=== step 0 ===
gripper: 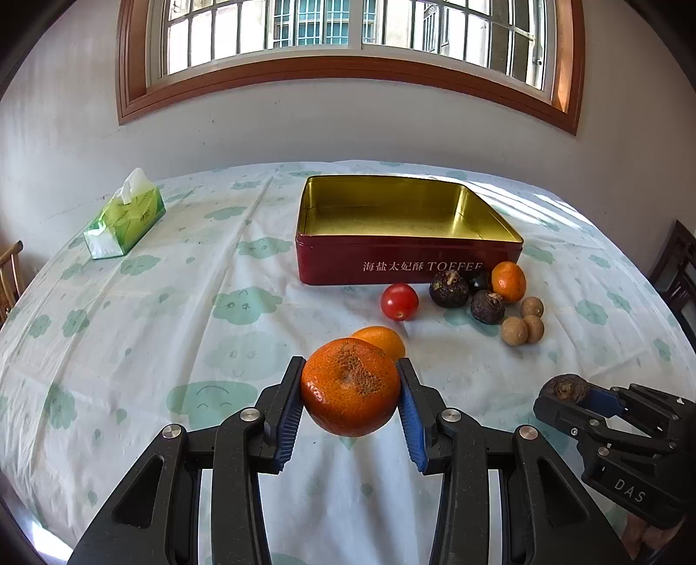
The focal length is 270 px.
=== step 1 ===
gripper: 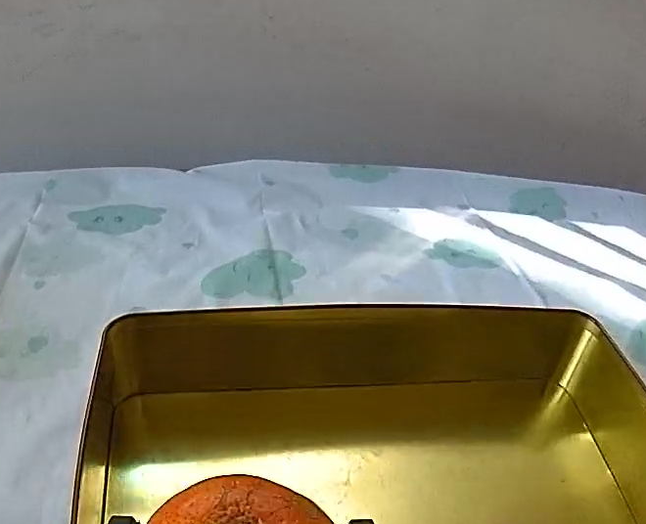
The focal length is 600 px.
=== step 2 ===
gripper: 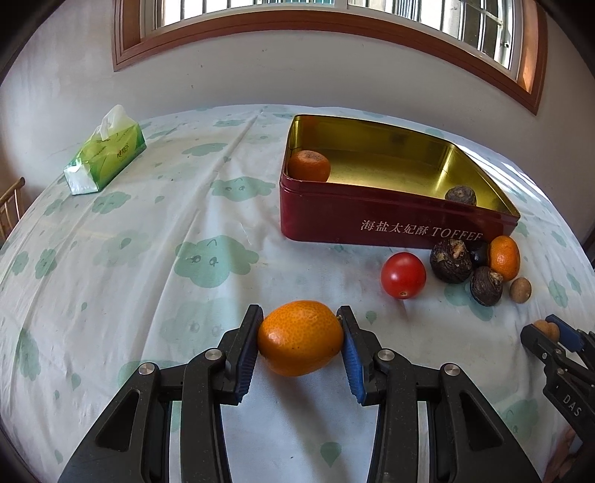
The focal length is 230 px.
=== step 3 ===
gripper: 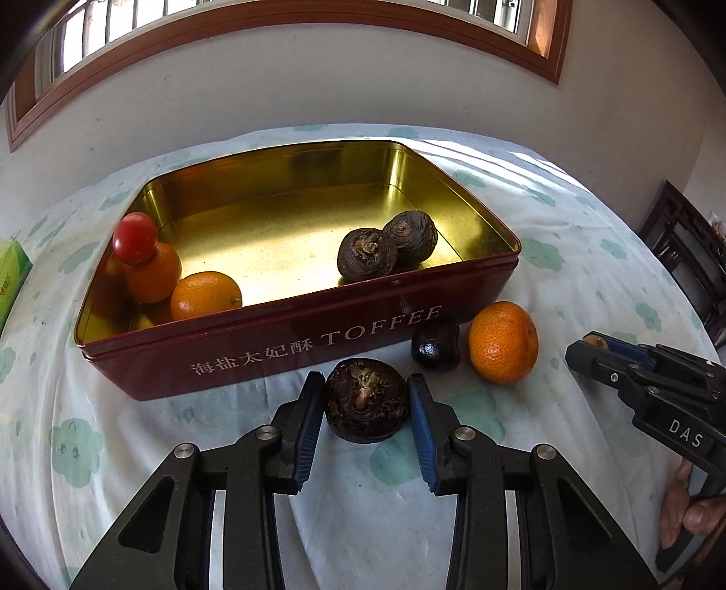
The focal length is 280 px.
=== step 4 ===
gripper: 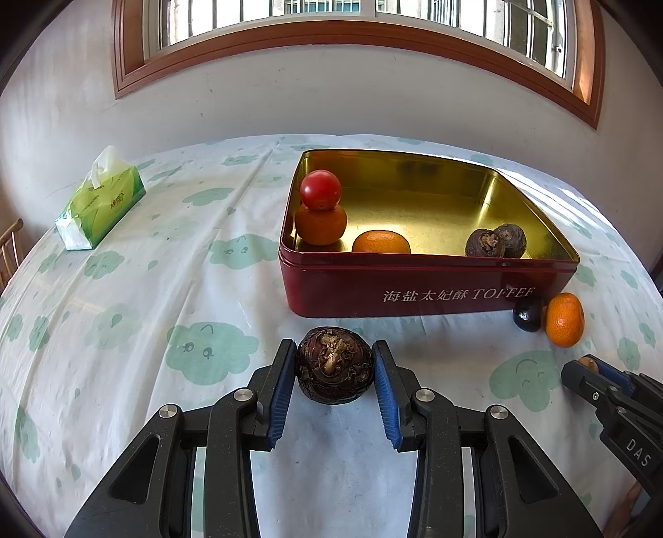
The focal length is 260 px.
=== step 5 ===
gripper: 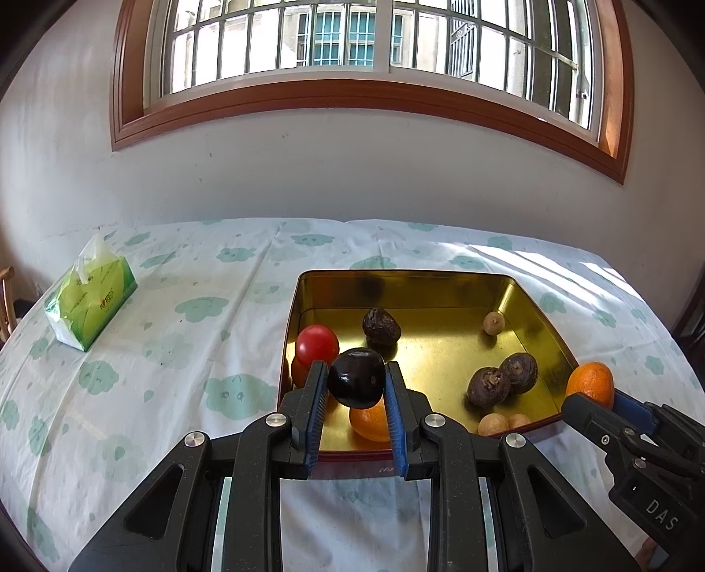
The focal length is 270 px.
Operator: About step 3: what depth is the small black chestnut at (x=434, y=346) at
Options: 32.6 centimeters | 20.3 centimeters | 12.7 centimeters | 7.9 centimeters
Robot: 12.7 centimeters
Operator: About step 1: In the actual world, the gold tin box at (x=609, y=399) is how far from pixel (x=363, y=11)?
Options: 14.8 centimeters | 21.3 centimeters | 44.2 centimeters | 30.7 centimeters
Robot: 44.2 centimeters
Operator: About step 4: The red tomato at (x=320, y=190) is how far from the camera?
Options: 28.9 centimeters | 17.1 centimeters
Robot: 17.1 centimeters
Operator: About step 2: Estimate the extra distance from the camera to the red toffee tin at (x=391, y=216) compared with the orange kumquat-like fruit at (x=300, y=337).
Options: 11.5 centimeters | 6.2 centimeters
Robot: 6.2 centimeters
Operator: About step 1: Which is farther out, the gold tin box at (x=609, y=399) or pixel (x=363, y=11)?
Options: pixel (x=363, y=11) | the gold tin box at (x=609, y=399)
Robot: pixel (x=363, y=11)
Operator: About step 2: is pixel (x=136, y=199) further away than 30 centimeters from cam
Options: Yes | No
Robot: No
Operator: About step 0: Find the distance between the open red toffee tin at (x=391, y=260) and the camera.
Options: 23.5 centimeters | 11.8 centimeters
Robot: 23.5 centimeters
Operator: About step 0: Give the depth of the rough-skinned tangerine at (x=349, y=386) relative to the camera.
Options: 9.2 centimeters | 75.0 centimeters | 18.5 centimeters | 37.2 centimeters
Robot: 9.2 centimeters
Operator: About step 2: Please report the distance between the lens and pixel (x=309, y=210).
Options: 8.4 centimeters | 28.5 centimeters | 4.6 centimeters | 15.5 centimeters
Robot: 15.5 centimeters
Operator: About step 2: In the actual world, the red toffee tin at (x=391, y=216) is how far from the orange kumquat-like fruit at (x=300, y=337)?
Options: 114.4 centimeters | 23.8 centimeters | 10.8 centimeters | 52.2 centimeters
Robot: 10.8 centimeters
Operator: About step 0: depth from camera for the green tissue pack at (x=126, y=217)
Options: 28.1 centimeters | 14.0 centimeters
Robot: 28.1 centimeters
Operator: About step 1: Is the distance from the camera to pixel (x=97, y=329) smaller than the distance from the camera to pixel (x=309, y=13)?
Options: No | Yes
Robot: Yes
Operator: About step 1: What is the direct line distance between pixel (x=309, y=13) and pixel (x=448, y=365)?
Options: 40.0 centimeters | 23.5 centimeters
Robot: 40.0 centimeters
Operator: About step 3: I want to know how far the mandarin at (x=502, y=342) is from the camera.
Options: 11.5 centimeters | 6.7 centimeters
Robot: 11.5 centimeters
